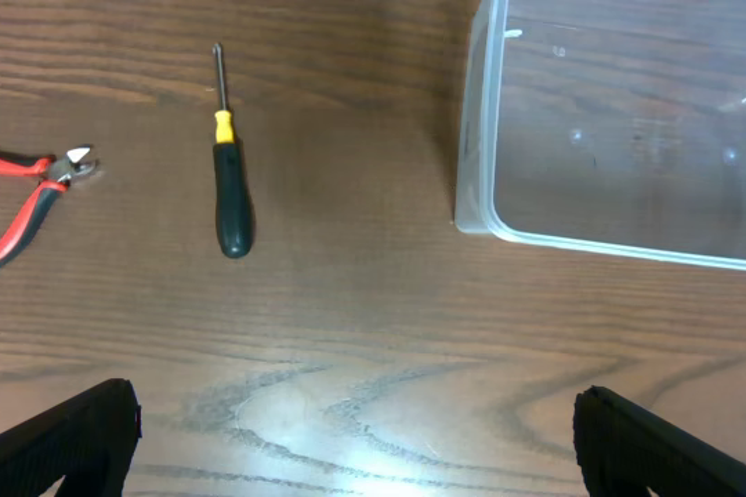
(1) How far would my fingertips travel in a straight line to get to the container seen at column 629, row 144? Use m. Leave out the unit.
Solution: 0.330
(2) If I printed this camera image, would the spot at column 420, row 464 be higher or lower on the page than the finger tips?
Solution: lower
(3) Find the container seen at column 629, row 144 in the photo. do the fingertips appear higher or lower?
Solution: lower
